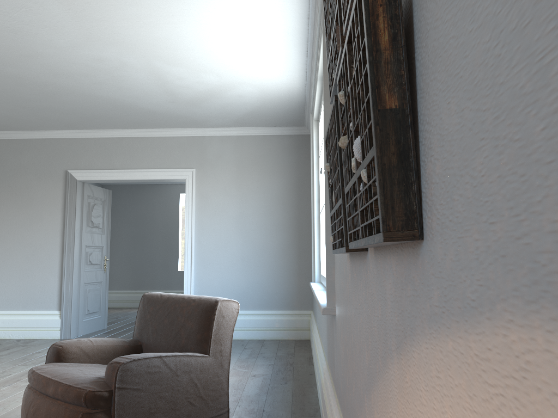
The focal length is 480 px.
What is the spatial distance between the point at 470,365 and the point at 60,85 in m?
5.11

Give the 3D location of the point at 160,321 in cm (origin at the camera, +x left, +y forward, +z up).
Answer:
(71, 291, -70)

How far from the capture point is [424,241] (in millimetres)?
676

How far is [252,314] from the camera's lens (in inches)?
242

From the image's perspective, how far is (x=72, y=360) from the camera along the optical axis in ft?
8.80

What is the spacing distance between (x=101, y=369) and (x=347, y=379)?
1461 mm

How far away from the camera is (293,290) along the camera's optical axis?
20.3 ft

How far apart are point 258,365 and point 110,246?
6.78 m

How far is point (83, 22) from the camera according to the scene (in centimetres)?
354

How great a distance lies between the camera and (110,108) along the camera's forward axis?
18.2 ft

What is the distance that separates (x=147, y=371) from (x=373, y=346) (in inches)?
59.3

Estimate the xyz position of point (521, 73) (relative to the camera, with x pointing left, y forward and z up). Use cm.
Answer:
(-19, 38, 10)

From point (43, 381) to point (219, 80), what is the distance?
3177 mm

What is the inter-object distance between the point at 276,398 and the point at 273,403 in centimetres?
13

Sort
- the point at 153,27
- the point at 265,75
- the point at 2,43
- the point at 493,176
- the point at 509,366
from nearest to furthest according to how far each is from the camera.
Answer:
the point at 509,366 < the point at 493,176 < the point at 153,27 < the point at 2,43 < the point at 265,75

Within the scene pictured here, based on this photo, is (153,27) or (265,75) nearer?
(153,27)

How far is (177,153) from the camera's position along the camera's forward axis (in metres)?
6.44

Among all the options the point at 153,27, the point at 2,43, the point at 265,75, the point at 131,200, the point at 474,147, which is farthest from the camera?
the point at 131,200

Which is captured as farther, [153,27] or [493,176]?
[153,27]

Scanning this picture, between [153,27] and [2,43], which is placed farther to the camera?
[2,43]

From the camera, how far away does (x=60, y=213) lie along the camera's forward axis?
6423 mm

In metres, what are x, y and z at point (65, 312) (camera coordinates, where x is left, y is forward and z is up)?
(2.77, 6.25, -1.38)

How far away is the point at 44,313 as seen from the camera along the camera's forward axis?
6.26 meters
